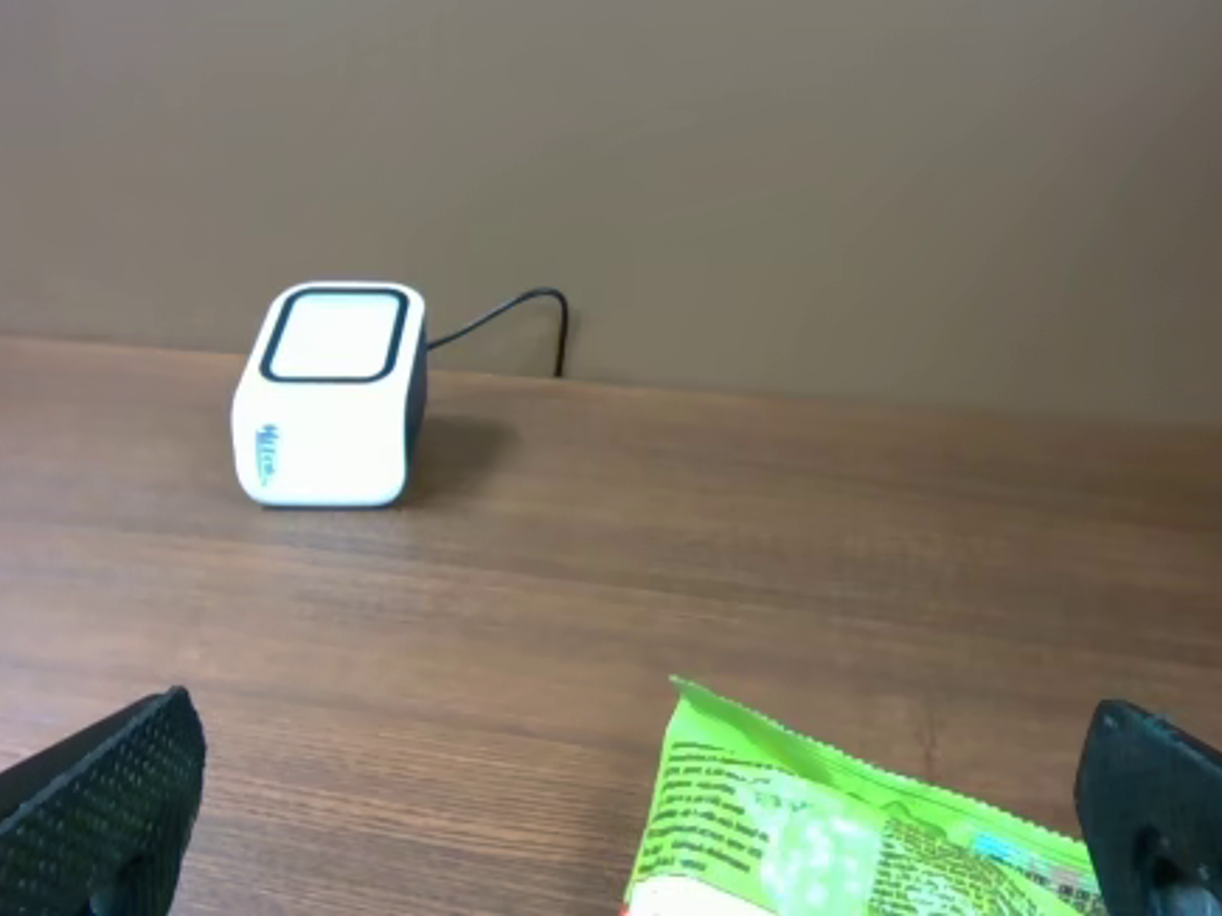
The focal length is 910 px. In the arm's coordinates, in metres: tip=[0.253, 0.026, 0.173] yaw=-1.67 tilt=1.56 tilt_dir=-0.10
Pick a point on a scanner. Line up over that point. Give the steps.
Scanner: pixel (335, 397)
Going straight down, the gripper lands: below the picture
Offset right in the picture ≈ -0.156 m
Offset up in the picture ≈ 0.351 m
Picture right, in the arm's axes = (cos(yaw), sin(yaw)) = (cos(-1.67), sin(-1.67)) = (-0.099, -0.995)
Picture up, in the arm's axes = (-sin(yaw), cos(yaw)) = (0.995, -0.099)
Move = offset right * picture right + offset up * picture up = -0.156 * (-0.099, -0.995) + 0.351 * (0.995, -0.099) = (0.365, 0.120) m
Target = tip + move = (0.253, 0.026) + (0.365, 0.120) = (0.618, 0.146) m
Length of the move = sqrt(0.365^2 + 0.120^2) = 0.384 m
Lined up before the move (within 0.02 m)? 0.384 >= 0.02, so no
